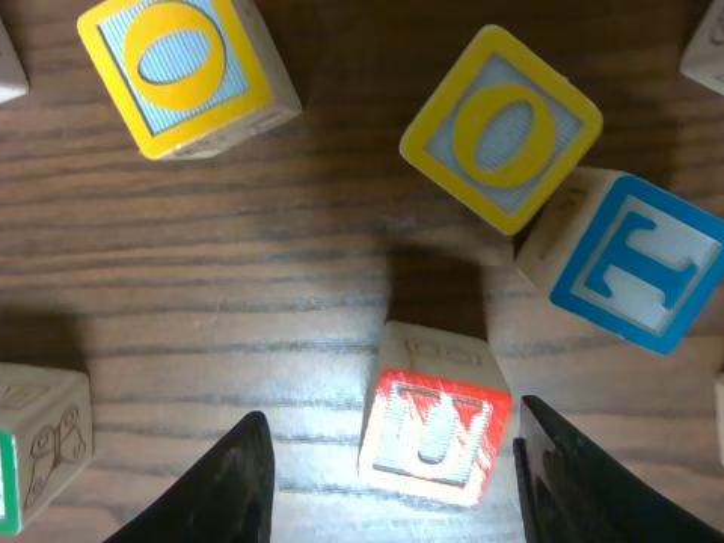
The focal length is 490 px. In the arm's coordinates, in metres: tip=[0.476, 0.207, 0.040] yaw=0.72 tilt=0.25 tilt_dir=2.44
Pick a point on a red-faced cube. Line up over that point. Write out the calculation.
Red-faced cube: at (438, 420)
Spot straight below the gripper: (382, 414)
Offset right in the image ≈ 0.012 m
Offset up in the image ≈ -0.001 m
Image right, in the arm's axes = (cos(yaw), sin(yaw)) = (cos(0.72), sin(0.72)) = (0.752, 0.659)
Image up, in the arm's axes = (-sin(yaw), cos(yaw)) = (-0.659, 0.752)
Move = offset right * image right + offset up * image up = 0.012 * (0.752, 0.659) + (-0.001) * (-0.659, 0.752) = (0.010, 0.007) m
Goal = tip + move = (0.476, 0.207) + (0.010, 0.007) = (0.486, 0.214) m
Distance to move = sqrt(0.010^2 + 0.007^2) = 0.012 m
Already lined up (within 0.02 m)? 0.012 < 0.02, so yes
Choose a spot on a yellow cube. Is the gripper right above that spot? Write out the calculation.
Yellow cube: at (501, 134)
Spot straight below the gripper: (382, 414)
Offset right in the image ≈ 0.022 m
Offset up in the image ≈ 0.060 m
Image right, in the arm's axes = (cos(yaw), sin(yaw)) = (cos(0.72), sin(0.72)) = (0.752, 0.659)
Image up, in the arm's axes = (-sin(yaw), cos(yaw)) = (-0.659, 0.752)
Move = offset right * image right + offset up * image up = 0.022 * (0.752, 0.659) + 0.060 * (-0.659, 0.752) = (-0.023, 0.060) m
Goal = tip + move = (0.476, 0.207) + (-0.023, 0.060) = (0.453, 0.267) m
Distance to move = sqrt((-0.023)^2 + 0.060^2) = 0.064 m
Lined up (within 0.02 m)? 0.064 >= 0.02, so no
